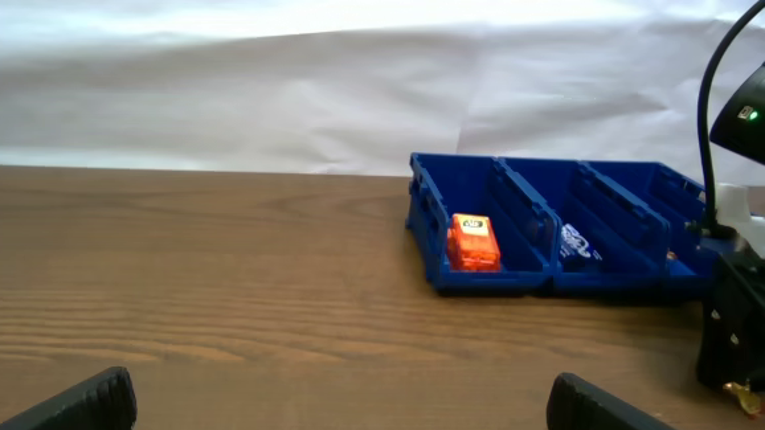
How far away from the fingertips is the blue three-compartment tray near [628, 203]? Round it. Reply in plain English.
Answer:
The fingertips are 43 cm from the blue three-compartment tray near [628, 203].
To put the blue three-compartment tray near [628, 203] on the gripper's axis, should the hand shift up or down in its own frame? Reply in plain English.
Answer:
In the gripper frame, pointing straight at the blue three-compartment tray near [628, 203] requires the gripper to move down.
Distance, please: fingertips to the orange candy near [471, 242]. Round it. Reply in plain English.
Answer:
I'd put it at 33 cm.
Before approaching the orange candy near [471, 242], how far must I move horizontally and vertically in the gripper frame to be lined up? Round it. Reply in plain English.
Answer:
The alignment correction needed for the orange candy near [471, 242] in the gripper frame is 11 cm to the right and 10 cm down.
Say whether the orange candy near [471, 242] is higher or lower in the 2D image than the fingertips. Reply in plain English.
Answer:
In the 2D image, the orange candy near [471, 242] appears higher than the fingertips.
